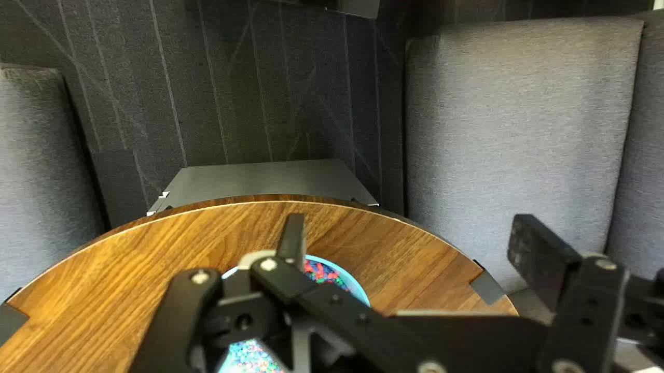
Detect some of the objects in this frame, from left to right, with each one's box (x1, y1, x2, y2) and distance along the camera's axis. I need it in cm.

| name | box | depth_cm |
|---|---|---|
| gray upholstered chair | [0, 65, 104, 302] | 68.7 |
| gray upholstered chair | [405, 11, 664, 319] | 76.8 |

